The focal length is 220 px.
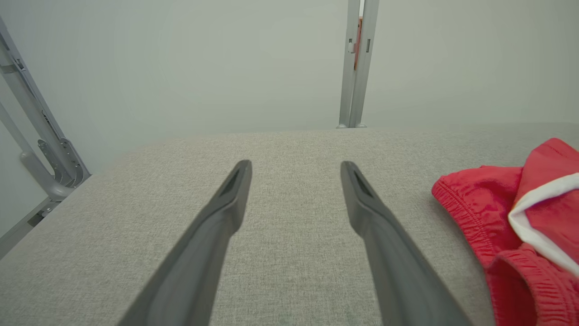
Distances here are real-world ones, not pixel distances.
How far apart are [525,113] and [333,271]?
0.989 metres

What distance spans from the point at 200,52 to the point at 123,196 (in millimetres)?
484

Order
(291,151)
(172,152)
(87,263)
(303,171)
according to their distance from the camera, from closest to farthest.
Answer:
(87,263) → (303,171) → (291,151) → (172,152)

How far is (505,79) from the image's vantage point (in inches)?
26.56

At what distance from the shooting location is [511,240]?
0.183 metres

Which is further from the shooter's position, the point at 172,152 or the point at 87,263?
the point at 172,152

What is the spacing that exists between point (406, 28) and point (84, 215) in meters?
0.794

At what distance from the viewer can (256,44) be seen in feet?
2.033

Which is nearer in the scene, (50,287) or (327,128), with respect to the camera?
(50,287)

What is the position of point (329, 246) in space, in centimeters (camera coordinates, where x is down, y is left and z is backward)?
(8.7, -3.9, -21.0)

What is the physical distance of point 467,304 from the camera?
165 mm

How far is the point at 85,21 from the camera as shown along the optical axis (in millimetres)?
572

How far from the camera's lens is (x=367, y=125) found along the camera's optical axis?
0.758 metres

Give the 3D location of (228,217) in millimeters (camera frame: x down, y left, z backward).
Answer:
(21, 21, -77)

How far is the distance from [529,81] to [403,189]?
2.643 feet

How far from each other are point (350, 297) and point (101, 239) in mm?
261

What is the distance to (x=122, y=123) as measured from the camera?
73.9 cm

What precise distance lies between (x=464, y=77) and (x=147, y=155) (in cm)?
87.9

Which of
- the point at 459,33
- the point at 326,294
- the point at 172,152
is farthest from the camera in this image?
the point at 459,33

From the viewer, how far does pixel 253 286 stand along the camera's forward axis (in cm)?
18.5

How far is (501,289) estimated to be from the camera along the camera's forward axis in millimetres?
158

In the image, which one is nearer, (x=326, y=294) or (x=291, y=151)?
(x=326, y=294)

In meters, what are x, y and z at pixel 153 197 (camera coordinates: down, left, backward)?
(0.055, 0.175, -0.286)
